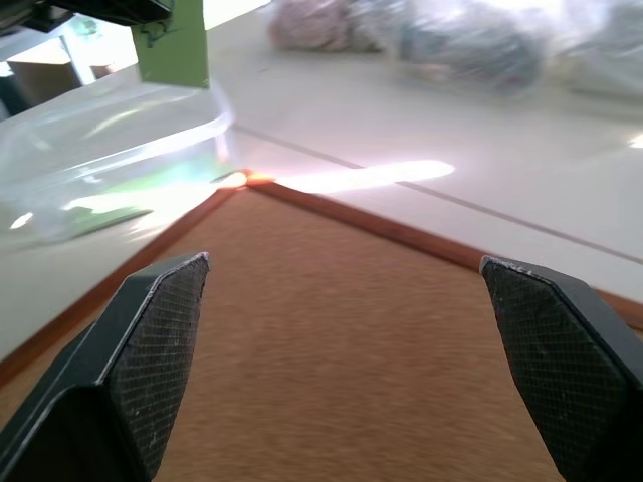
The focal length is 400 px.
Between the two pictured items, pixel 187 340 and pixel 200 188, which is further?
pixel 200 188

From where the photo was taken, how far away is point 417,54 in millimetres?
457

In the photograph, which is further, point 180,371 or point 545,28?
point 545,28

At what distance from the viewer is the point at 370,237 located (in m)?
0.285

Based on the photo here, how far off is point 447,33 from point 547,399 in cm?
45.2

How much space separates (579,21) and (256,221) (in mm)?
359

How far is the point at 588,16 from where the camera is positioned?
0.366 m

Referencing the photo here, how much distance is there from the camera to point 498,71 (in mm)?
419

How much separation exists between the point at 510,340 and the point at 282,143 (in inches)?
14.02

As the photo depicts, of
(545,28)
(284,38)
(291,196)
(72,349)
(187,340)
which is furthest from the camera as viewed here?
(284,38)

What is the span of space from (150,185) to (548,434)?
33.2cm

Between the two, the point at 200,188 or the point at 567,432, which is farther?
the point at 200,188

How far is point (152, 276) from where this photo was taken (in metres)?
0.074

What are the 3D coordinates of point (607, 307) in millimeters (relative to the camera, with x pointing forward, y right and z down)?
(67, 50, 12)

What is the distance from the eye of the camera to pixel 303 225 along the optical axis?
0.307 meters

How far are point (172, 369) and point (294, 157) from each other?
33.1 cm

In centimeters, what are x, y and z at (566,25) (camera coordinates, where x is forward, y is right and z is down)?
(38.1, 24.4, -21.0)

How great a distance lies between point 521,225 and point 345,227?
12.5 cm

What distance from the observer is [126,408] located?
0.059 metres

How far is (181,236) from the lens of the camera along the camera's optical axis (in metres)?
0.322

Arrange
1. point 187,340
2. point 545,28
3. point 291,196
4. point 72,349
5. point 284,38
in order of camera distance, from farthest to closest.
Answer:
1. point 284,38
2. point 545,28
3. point 291,196
4. point 187,340
5. point 72,349

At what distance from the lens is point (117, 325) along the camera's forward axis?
0.063 meters

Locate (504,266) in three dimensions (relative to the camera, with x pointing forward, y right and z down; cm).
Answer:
(9.1, 4.4, 0.6)
